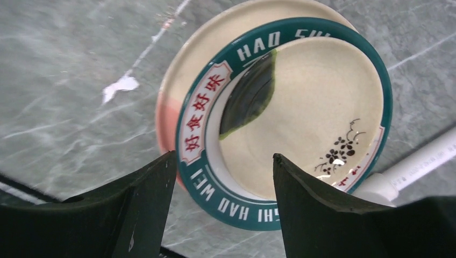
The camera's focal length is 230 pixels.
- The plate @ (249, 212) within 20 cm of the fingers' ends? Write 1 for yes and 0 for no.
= 1
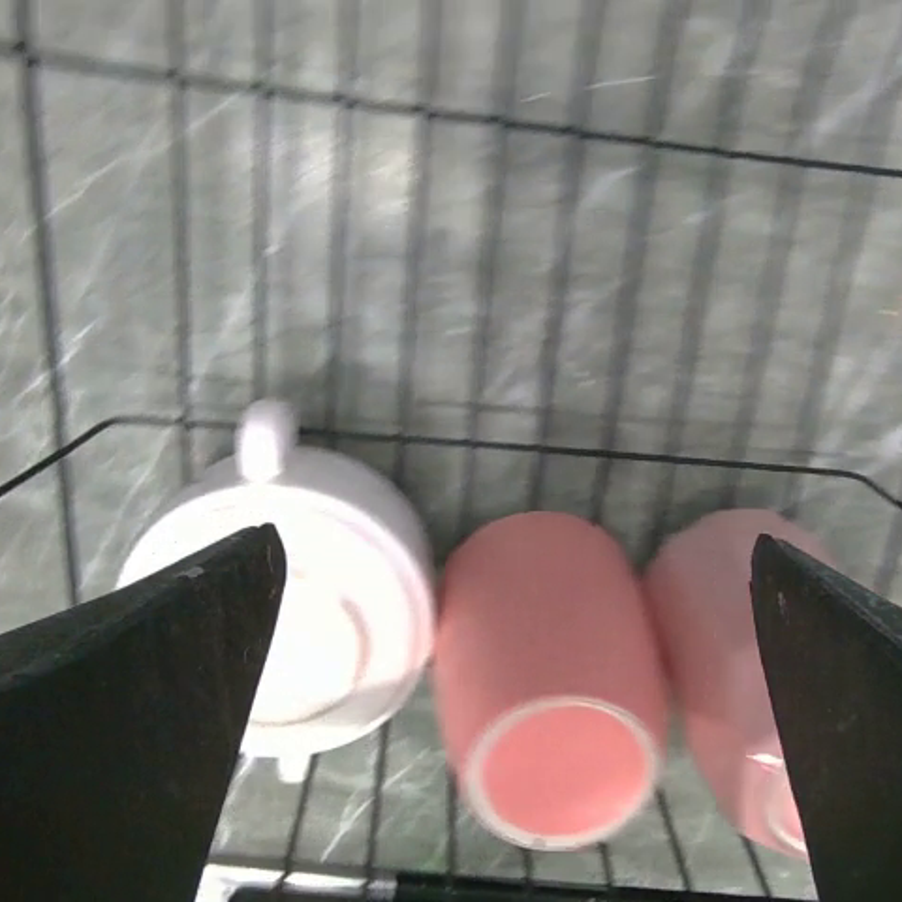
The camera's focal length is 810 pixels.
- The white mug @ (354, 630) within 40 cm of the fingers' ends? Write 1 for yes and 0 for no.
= 1
